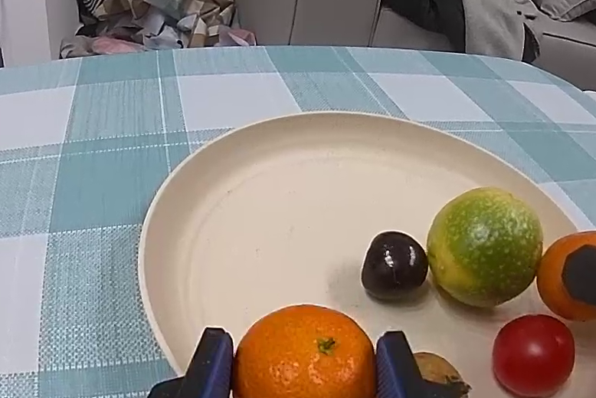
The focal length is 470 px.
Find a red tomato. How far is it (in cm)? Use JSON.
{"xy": [533, 355], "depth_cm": 14.5}
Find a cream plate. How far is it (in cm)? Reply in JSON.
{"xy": [256, 199], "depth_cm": 21.4}
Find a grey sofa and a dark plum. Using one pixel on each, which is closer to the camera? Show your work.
Grey sofa: pixel (577, 47), depth ≈ 103.8 cm
Dark plum: pixel (395, 264), depth ≈ 17.4 cm
Comparison: 17.4 < 103.8
Answer: dark plum
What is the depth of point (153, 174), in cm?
23.3
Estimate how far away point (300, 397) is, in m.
0.11
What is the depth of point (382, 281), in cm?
17.4
